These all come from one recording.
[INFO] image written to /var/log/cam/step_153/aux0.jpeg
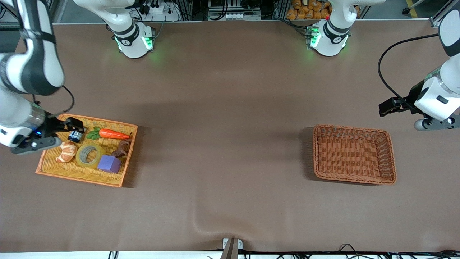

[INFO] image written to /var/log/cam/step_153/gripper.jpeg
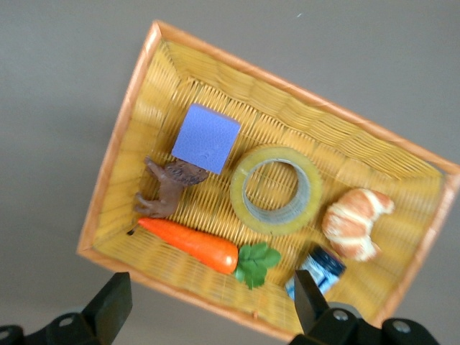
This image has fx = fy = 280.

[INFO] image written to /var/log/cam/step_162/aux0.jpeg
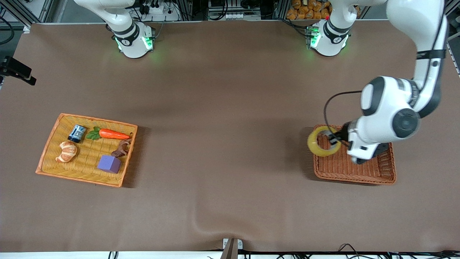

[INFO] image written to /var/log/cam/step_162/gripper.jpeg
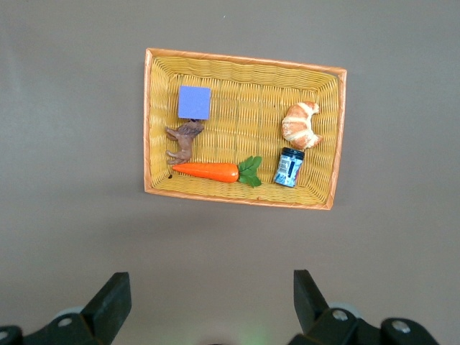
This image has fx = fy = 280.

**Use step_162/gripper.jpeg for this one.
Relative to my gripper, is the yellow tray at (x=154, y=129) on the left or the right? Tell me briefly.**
left

